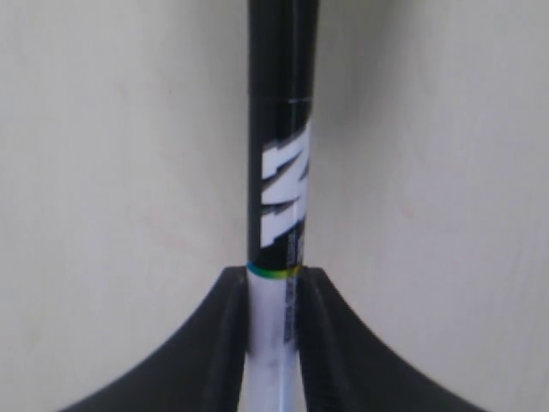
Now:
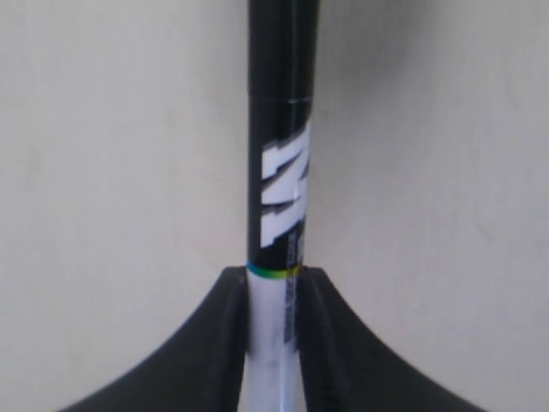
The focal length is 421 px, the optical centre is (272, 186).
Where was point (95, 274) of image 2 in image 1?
[46, 258]
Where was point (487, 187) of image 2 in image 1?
[400, 179]
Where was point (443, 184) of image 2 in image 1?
[362, 175]
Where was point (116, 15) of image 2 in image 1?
[75, 14]
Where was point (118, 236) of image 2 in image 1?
[70, 220]
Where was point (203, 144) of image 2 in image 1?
[151, 134]
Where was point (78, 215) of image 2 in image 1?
[32, 199]
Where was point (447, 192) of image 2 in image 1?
[366, 183]
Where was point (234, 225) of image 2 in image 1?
[179, 211]
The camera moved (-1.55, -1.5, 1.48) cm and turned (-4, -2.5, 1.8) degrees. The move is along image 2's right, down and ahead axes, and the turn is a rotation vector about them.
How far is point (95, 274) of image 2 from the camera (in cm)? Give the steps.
Match in image 1: (46, 258)
Lens distortion: small
Corrected for the turn = (46, 258) rotated by (4, 2.5, -1.8) degrees = (73, 233)
Shift in y = 233 − 274 = -41 px
Pixels from centre = 233 − 186 = 47 px
Depth = (focal length × move down − pixels from centre × move ahead) / shift = (421 × (-1.5) − 47 × 1.48) / (-41) = (-631.5 − 69.56) / (-41) = -701.06 / (-41) = 17.1 cm
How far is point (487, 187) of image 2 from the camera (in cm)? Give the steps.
Match in image 1: (400, 179)
Lens distortion: small
Corrected for the turn = (400, 179) rotated by (4, 2.5, -1.8) degrees = (420, 145)
Shift in x = 420 − 487 = -67 px
Pixels from centre = 420 − 272 = 148 px
Depth = (focal length × move right − pixels from centre × move ahead) / shift = (421 × (-1.55) − 148 × 1.48) / (-67) = (-652.55 − 219.04) / (-67) = -871.59 / (-67) = 13.0 cm
